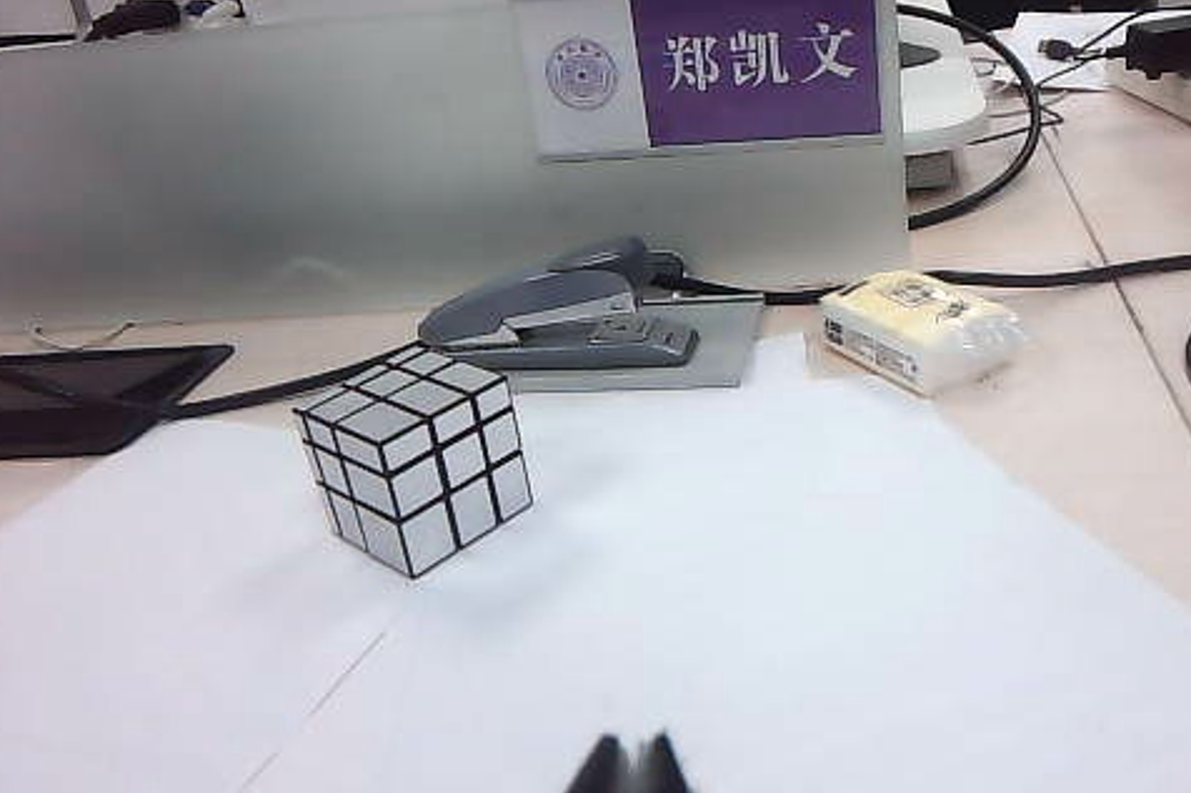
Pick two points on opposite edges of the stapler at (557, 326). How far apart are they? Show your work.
Real size ≈ 5.3 cm
Edge pixels: (554, 260), (559, 370)
Size in the image = √((559 − 554)² + (370 − 260)²) = 110 px
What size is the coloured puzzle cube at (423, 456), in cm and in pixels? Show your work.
Real size ≈ 8.2 cm
Edge pixels: (325, 510), (512, 408)
Size in the image = √((512 − 325)² + (510 − 408)²) = 213 px
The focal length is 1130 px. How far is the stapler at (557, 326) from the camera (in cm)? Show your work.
Depth = focal length × real size / size in the image = 1130 × 5.3 / 110 = 54.4 cm
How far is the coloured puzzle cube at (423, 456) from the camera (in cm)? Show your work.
Depth = focal length × real size / size in the image = 1130 × 8.2 / 213 = 43.5 cm
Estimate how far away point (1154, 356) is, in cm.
50.9
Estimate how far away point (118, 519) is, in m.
0.48
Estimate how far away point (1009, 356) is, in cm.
50.9
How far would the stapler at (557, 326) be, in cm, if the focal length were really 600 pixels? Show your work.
Depth = focal length × real size / size in the image = 600 × 5.3 / 110 = 28.9 cm
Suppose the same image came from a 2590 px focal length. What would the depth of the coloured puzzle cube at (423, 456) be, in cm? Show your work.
Depth = focal length × real size / size in the image = 2590 × 8.2 / 213 = 99.7 cm
